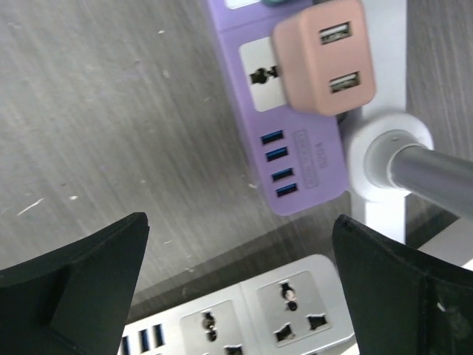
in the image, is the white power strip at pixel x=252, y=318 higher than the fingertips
Nope.
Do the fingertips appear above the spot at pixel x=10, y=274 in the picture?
Yep.
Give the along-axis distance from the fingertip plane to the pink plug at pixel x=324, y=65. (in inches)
1.0 inches.
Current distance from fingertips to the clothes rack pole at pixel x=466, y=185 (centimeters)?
roughly 9.7 centimeters
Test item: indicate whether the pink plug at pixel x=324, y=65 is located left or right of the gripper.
Pretty sure it's right.
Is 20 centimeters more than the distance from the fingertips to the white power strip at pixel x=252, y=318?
Yep
